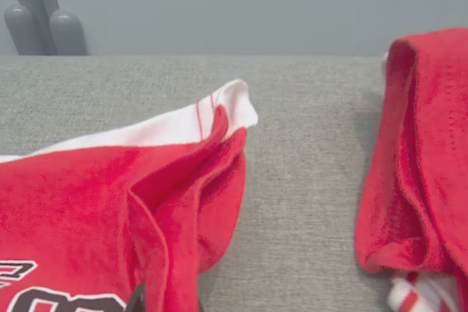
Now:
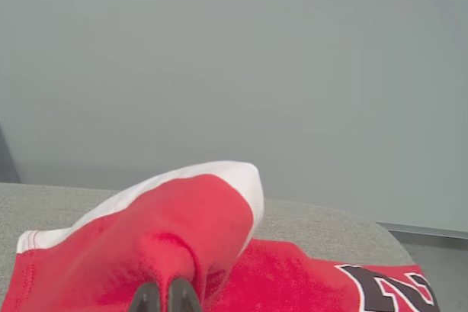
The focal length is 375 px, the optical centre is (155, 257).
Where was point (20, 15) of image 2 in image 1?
out of view
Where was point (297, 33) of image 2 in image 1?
out of view
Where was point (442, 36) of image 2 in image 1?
out of view
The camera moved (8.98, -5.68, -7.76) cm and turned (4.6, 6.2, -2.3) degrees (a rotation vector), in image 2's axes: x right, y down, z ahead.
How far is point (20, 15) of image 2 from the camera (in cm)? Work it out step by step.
Same point in image 1: out of view, so can't triangulate
Depth by eye ≈ 44.5 cm
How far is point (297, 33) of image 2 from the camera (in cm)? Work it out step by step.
Same point in image 1: out of view, so can't triangulate
Depth by eye ≈ 43.2 cm
